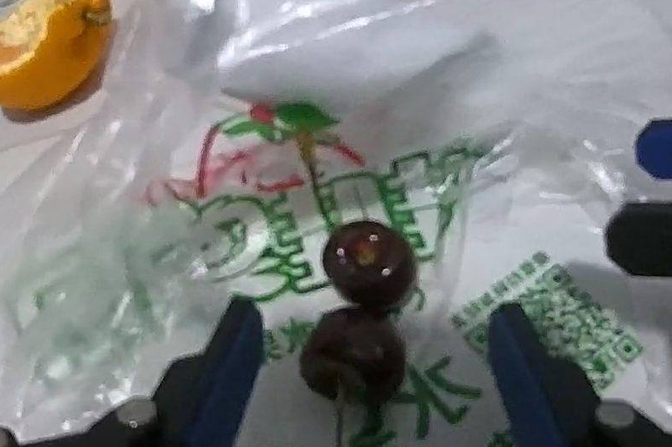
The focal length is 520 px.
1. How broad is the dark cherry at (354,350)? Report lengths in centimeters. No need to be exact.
roughly 3 centimeters
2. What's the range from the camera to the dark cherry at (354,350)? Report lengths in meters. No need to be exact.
roughly 0.13 meters
